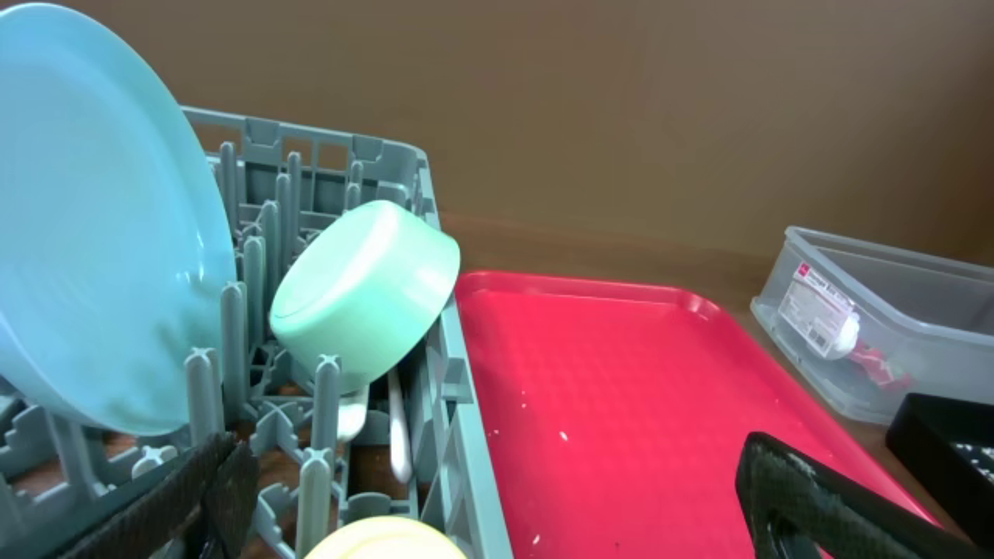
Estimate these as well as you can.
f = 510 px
Along the gripper's pointing direction, how far is the fingertip plane from the plate at [115, 250]?
142 millimeters

Q: how far are the fingertips from the black tray at [937, 466]?
441 millimeters

Sideways, where's the plate at [115, 250] compared to the fingertips?
left 177 millimeters

